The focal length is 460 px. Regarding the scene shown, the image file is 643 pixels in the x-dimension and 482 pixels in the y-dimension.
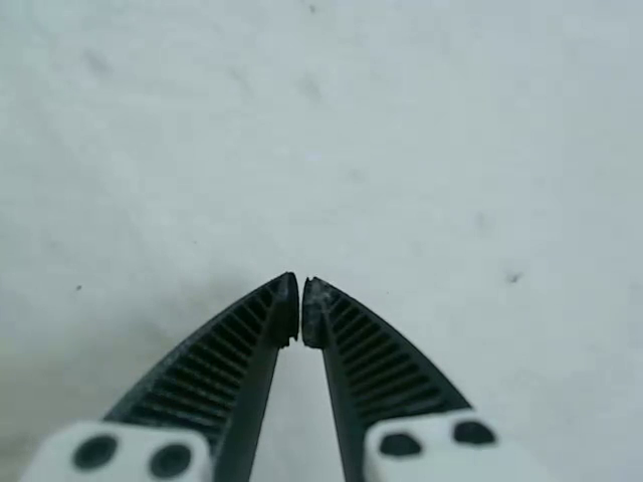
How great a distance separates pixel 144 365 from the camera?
5.60 inches

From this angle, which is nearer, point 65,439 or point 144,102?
point 65,439

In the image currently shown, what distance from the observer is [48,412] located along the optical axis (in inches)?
5.36

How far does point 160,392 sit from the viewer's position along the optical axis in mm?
91

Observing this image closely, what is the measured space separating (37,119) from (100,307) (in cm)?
6.1

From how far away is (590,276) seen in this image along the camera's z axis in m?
0.190

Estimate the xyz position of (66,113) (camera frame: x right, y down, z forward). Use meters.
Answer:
(-0.078, -0.038, 0.143)

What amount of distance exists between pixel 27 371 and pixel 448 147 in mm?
159

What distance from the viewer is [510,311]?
0.587 ft

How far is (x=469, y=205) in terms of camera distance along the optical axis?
0.175 meters

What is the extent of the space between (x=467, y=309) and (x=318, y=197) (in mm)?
72

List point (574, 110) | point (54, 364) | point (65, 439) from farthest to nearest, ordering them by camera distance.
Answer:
1. point (574, 110)
2. point (54, 364)
3. point (65, 439)

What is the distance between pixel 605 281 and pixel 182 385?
7.01 inches

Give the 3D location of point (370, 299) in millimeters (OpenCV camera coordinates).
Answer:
(20, 23, 163)

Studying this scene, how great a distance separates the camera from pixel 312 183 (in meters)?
0.160

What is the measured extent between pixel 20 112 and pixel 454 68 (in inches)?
5.91

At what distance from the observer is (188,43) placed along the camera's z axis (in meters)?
0.153

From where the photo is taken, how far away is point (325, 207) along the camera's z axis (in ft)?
0.526

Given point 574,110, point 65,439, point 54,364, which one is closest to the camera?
point 65,439

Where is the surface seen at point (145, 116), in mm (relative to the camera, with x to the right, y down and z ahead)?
(-55, -38, 147)

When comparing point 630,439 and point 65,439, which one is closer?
point 65,439

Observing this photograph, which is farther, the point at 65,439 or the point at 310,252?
the point at 310,252

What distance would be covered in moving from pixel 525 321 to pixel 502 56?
10.5cm
